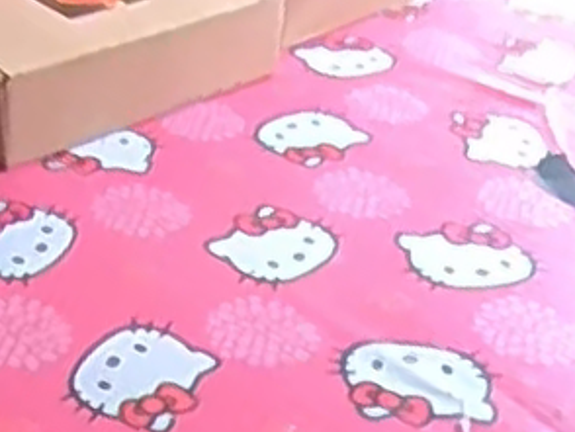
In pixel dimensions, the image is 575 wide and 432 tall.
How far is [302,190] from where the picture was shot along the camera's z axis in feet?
2.776

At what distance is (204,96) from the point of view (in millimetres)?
950

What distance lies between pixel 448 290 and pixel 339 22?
0.389 meters

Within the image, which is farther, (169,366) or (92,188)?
(92,188)

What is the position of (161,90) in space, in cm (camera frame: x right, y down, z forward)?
(-9.5, -9.4, 91.9)

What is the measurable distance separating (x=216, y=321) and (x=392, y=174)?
22.5 centimetres

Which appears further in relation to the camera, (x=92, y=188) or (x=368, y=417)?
(x=92, y=188)

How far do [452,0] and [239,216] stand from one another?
0.444 metres

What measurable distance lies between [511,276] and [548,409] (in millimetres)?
124

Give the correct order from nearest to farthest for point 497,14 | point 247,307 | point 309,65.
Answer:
point 247,307, point 309,65, point 497,14

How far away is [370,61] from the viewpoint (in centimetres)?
104.5

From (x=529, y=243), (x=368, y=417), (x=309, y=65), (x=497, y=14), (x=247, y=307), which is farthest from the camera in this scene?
(x=497, y=14)

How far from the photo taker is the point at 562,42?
111.2cm

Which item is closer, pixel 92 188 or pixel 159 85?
pixel 92 188

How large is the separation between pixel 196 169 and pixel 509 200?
0.720ft

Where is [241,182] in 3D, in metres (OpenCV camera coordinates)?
(-0.032, -0.023, 0.849)

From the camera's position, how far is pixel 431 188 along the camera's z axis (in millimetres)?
871

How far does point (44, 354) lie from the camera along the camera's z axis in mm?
676

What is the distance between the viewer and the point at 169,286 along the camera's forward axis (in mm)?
735

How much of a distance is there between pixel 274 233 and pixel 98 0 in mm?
244

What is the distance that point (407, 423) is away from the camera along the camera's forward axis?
2.150 feet

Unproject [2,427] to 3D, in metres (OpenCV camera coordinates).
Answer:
(-0.148, 0.110, 0.625)

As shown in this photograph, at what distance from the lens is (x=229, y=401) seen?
0.654 m
